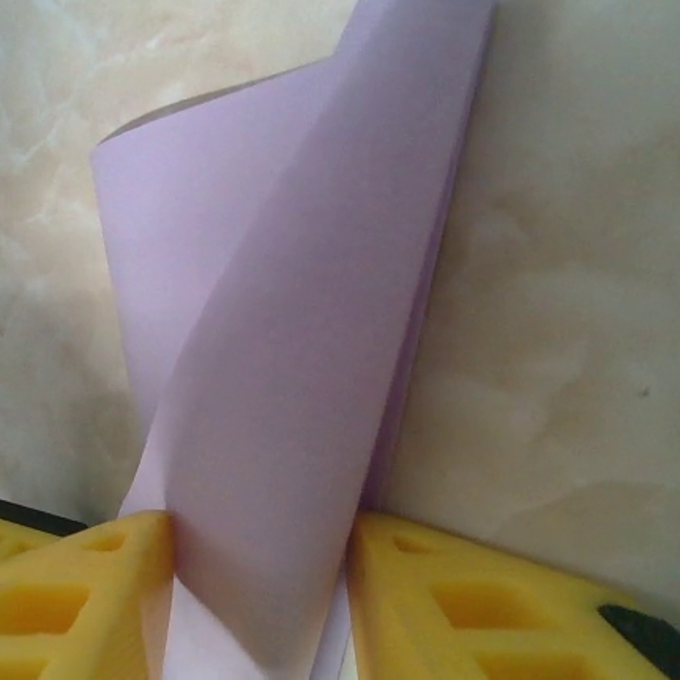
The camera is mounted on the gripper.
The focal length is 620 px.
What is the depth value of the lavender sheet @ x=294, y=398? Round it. 8 centimetres
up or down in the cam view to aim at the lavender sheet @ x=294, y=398 up
